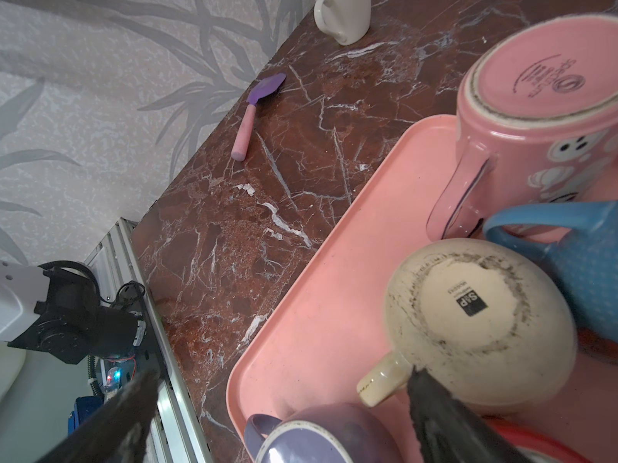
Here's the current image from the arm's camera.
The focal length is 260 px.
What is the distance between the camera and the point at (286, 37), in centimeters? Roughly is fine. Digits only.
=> 66
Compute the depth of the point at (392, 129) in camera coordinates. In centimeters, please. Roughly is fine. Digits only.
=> 35
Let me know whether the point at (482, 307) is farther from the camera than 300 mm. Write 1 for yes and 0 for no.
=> 0
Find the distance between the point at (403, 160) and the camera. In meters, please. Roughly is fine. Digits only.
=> 0.32
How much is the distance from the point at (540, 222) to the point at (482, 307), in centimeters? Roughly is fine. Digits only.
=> 7
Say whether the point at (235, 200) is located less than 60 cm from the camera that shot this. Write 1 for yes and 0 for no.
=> 1
